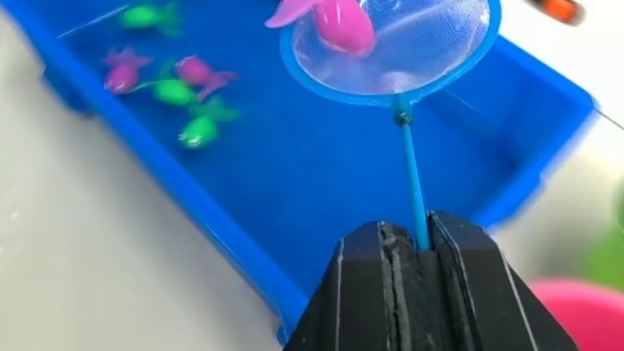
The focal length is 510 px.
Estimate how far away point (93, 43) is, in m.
0.32
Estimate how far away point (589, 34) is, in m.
0.42
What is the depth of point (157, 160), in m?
0.23
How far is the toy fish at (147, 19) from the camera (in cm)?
33.7
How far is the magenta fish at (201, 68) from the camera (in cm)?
33.2
